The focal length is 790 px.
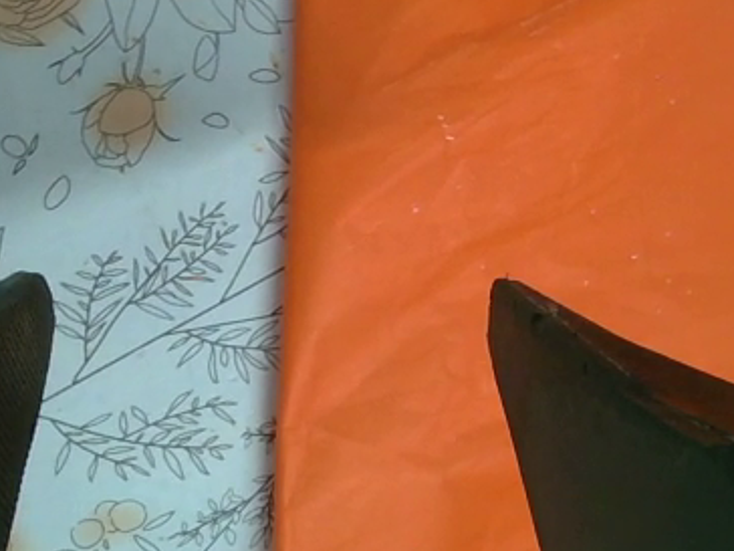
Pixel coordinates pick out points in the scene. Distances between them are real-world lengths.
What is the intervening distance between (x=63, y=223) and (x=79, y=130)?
21mm

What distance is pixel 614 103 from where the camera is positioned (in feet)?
0.730

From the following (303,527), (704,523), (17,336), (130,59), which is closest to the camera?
(704,523)

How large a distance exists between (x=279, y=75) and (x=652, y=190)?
0.118m

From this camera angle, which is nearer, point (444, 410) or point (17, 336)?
point (17, 336)

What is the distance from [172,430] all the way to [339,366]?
46 mm

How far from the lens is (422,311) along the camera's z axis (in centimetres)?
21.7

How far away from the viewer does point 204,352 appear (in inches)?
7.70

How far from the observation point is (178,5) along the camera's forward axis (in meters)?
0.168

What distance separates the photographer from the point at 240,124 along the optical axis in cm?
18.2

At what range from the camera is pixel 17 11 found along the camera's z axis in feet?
0.505

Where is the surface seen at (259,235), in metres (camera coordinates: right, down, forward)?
(-0.026, -0.010, 0.192)

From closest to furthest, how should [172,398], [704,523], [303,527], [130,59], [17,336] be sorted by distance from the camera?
1. [704,523]
2. [17,336]
3. [130,59]
4. [172,398]
5. [303,527]

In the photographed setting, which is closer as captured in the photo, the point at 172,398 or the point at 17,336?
the point at 17,336

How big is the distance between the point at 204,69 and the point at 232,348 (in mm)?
69

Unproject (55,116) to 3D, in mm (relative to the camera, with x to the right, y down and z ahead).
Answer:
(-68, -35, 164)

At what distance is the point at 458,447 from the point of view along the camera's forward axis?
0.771 ft

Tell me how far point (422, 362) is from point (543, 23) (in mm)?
95

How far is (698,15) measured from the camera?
0.225 meters

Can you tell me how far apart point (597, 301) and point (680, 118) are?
5.7 centimetres

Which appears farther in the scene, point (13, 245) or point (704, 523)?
point (13, 245)

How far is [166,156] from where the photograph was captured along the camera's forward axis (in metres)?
0.177

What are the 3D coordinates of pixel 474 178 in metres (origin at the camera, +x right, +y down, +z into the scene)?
(0.028, -0.026, 0.211)
